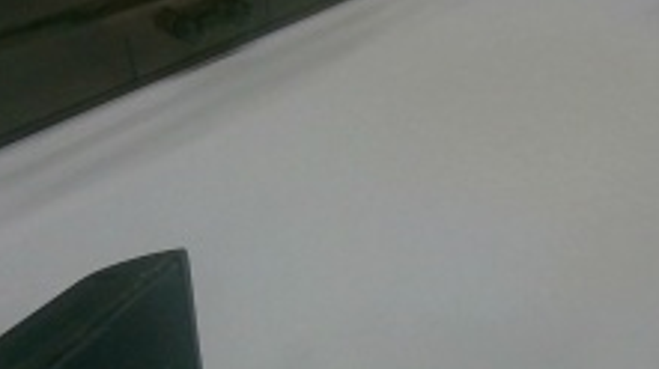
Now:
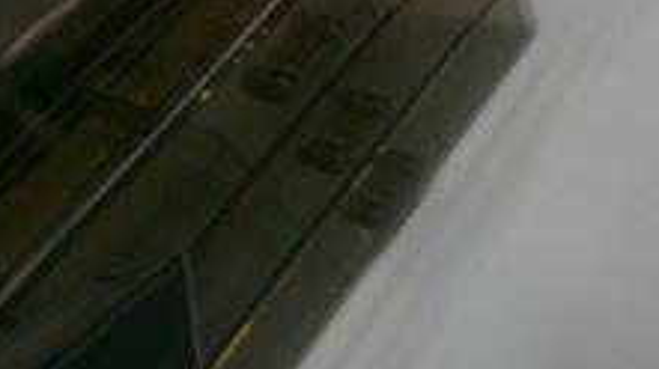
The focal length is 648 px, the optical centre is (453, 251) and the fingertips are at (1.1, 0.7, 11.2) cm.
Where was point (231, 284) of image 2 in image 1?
out of view
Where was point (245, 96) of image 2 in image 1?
out of view
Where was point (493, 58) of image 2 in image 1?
out of view
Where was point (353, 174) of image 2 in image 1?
out of view
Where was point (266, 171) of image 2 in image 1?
out of view
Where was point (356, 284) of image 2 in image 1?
[142, 86]
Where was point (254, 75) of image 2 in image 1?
out of view
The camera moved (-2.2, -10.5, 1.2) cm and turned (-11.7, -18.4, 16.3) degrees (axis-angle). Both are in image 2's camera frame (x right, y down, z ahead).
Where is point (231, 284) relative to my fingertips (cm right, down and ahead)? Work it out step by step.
Match in image 1: out of view, so can't triangulate
Estimated depth ~ 21.1 cm
Right of the camera = (x - centre x) * depth / focal length = (231 - 453) * 21.1 / 648 = -7.2 cm
Down from the camera = (y - centre y) * depth / focal length = (284 - 251) * 21.1 / 648 = 1.1 cm
From the fingertips = (right, down, depth) - fingertips = (-7.2, 1.1, 21.1) - (1.1, 0.7, 11.2) = (-8.3, 0.4, 9.9) cm
Between the fingers? no
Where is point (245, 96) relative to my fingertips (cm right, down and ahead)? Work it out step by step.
Match in image 1: out of view, so can't triangulate
Estimated depth ~ 19.6 cm
Right of the camera = (x - centre x) * depth / focal length = (245 - 453) * 19.6 / 648 = -6.3 cm
Down from the camera = (y - centre y) * depth / focal length = (96 - 251) * 19.6 / 648 = -4.7 cm
From the fingertips = (right, down, depth) - fingertips = (-6.3, -4.7, 19.6) - (1.1, 0.7, 11.2) = (-7.4, -5.4, 8.4) cm
Between the fingers? no
